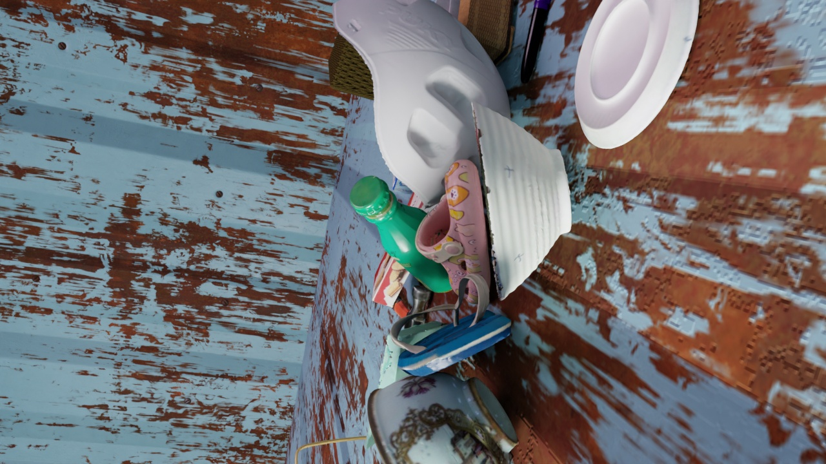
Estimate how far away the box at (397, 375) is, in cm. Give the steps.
Opposite edges: (438, 321), (365, 448)
True size ≈ 18.1 cm
Apparent size = √((438 − 365)² + (448 − 321)²) = 146 px
Focal length ≈ 590 px
Depth = focal length × true size ÷ apparent size = 590 × 18.1 ÷ 146 = 73.1 cm
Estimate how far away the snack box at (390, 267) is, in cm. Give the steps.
Opposite edges: (410, 194), (399, 296)
True size ≈ 16.5 cm
Apparent size = √((410 − 399)² + (296 − 194)²) = 103 px
Depth = focal length × true size ÷ apparent size = 590 × 16.5 ÷ 103 = 94.5 cm
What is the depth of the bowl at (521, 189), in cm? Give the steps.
Opposite edges: (476, 103), (501, 300)
True size ≈ 17.6 cm
Apparent size = √((501 − 476)² + (300 − 103)²) = 199 px
Depth = focal length × true size ÷ apparent size = 590 × 17.6 ÷ 199 = 52.2 cm
